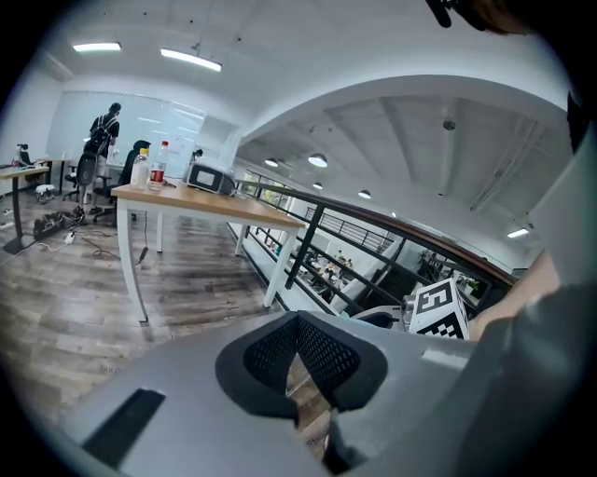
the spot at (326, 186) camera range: 7.22 meters.
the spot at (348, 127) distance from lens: 3.19 meters.
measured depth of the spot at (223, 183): 0.92 meters.
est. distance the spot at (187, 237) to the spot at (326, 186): 6.95 meters.
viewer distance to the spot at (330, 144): 4.42 meters.
